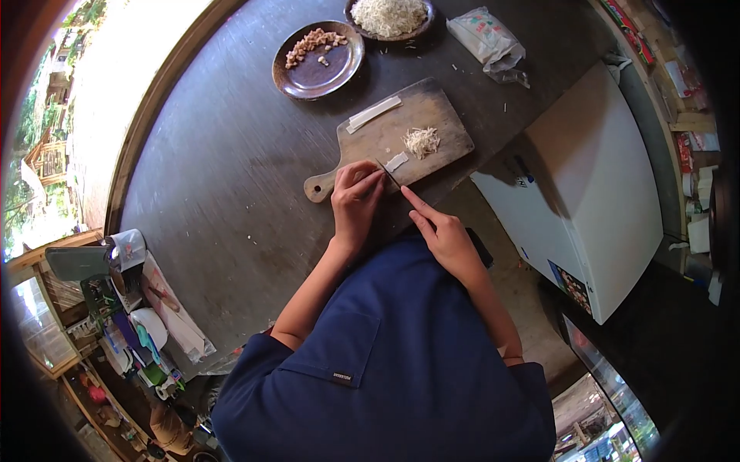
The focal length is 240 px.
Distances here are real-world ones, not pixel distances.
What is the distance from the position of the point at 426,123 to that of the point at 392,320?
33.0 centimetres

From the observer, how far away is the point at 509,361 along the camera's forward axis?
30.9 centimetres

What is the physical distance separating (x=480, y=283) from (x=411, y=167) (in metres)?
0.232

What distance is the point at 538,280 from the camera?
1.300 metres

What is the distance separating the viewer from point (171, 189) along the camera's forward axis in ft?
1.728

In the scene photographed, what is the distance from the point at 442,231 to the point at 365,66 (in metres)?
0.349

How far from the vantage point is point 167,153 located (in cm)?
50.6

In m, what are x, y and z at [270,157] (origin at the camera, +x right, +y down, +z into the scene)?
(-0.205, -0.139, 0.460)

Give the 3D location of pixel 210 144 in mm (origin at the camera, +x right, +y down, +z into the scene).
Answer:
(-396, -197, 478)

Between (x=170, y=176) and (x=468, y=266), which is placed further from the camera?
(x=170, y=176)

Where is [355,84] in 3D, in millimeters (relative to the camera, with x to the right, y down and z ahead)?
(-23, -271, 406)

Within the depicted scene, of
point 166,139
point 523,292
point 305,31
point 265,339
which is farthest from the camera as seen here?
point 523,292

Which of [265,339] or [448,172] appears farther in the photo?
[448,172]

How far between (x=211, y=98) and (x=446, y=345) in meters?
0.710

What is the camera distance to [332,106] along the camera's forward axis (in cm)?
42.3

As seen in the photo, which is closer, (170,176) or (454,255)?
(454,255)

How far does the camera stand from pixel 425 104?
15.15 inches

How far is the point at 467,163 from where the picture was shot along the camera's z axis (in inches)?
16.06

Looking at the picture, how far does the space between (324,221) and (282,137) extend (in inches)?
7.81

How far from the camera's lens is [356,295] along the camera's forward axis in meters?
0.335

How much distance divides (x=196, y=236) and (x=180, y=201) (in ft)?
0.395

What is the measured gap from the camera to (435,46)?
36.7 centimetres

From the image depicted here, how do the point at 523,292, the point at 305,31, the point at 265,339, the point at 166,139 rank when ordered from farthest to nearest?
the point at 523,292 > the point at 166,139 > the point at 305,31 > the point at 265,339
